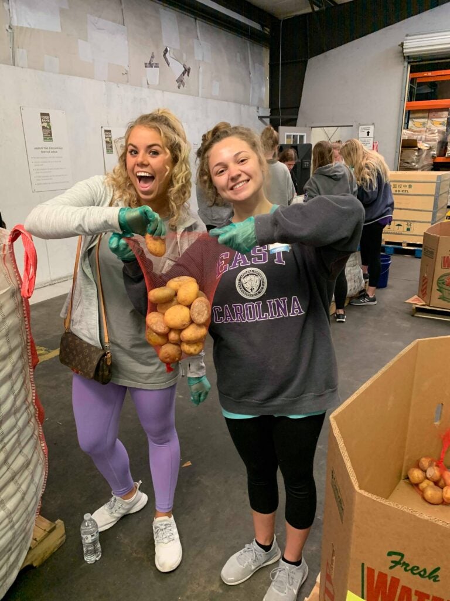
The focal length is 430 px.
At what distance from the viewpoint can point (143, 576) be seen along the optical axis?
148cm

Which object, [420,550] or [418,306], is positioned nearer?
[420,550]

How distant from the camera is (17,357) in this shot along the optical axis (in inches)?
46.1

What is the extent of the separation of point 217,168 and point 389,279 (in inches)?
165

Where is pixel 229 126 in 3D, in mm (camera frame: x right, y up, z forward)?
(14, 546, 1356)

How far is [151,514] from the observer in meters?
1.74

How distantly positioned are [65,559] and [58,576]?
0.21 feet

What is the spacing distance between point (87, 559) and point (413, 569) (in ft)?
4.28

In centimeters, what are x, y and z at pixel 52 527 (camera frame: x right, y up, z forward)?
(-63, -82, 157)

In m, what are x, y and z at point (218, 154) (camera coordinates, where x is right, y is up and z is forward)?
(-0.02, 0.39, 1.15)

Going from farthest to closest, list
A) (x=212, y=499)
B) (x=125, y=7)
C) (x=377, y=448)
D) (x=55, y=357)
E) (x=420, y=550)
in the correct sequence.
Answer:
(x=125, y=7)
(x=55, y=357)
(x=212, y=499)
(x=377, y=448)
(x=420, y=550)

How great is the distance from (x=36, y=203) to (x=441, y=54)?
6154mm

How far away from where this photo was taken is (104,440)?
1.45m

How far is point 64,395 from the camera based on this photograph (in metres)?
2.64

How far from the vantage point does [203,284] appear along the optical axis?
117 cm

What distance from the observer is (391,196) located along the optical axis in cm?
387

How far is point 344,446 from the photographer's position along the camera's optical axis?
0.74 m

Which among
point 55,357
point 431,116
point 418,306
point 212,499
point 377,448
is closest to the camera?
point 377,448

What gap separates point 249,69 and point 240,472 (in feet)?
24.4

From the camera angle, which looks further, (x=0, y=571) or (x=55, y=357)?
(x=55, y=357)

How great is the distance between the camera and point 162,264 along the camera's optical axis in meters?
1.19

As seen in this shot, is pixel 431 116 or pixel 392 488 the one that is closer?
pixel 392 488

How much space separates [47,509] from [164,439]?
71 cm
